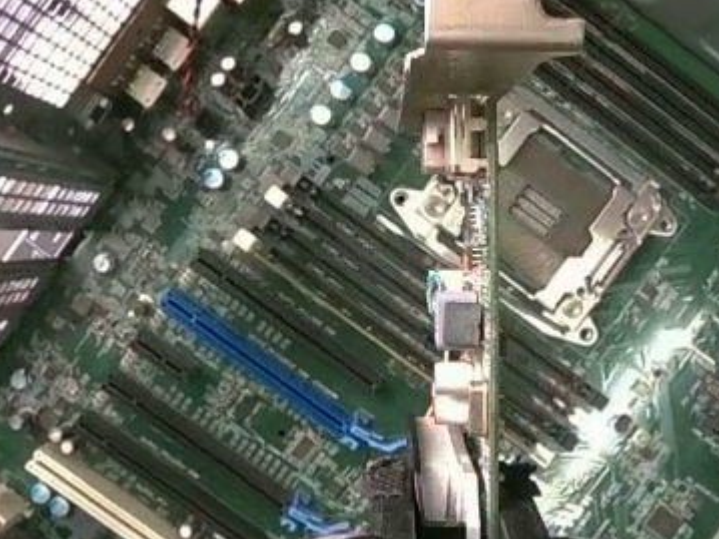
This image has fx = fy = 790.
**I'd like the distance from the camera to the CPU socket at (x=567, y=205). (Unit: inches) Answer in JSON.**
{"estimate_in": 12.4}

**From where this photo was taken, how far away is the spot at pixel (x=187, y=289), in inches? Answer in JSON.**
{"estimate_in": 12.8}

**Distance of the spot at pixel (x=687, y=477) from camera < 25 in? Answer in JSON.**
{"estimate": true}

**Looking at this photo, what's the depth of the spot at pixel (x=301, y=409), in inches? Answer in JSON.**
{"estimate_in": 12.7}

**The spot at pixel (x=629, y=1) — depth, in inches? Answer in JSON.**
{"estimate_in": 12.3}

